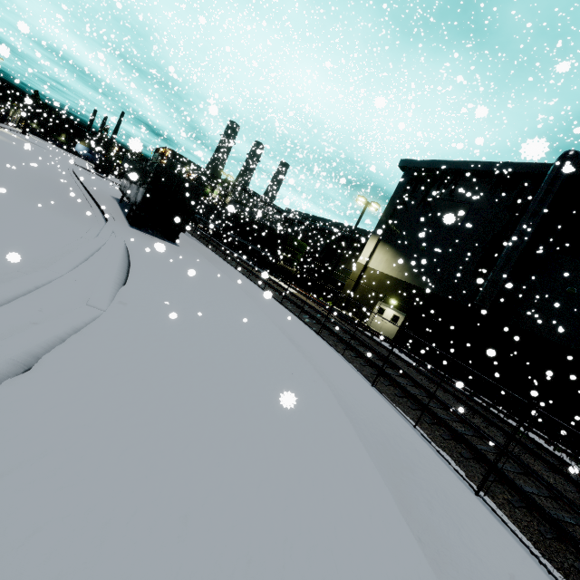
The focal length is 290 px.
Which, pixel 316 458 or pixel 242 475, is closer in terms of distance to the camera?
pixel 242 475

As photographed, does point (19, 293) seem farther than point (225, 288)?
No

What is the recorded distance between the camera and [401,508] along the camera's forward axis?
188 inches

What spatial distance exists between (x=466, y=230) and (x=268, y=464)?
25.0m

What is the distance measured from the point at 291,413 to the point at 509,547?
402 centimetres

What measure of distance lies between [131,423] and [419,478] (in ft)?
17.2

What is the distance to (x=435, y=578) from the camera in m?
3.12

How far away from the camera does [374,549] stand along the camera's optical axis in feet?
10.2

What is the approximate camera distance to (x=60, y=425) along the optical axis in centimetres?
274

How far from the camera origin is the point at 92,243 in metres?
9.07

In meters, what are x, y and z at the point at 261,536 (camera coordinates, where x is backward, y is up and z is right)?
(-2.64, -2.25, -0.26)

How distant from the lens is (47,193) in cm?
1499

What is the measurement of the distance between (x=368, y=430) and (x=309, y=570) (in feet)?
14.1

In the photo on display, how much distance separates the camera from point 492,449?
8.52 meters

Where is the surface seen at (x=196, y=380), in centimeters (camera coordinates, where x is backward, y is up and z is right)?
(-456, -142, -147)

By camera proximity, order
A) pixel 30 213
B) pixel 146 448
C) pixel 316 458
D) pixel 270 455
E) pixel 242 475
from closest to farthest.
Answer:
pixel 146 448 < pixel 242 475 < pixel 270 455 < pixel 316 458 < pixel 30 213

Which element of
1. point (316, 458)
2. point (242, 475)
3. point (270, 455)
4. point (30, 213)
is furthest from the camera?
point (30, 213)

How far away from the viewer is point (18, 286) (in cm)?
465

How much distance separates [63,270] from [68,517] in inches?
217

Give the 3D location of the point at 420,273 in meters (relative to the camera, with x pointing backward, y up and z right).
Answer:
(-24.69, 1.43, 11.07)

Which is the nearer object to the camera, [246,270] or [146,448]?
[146,448]

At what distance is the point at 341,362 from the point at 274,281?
12.7m

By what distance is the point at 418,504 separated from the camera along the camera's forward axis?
4.88 metres
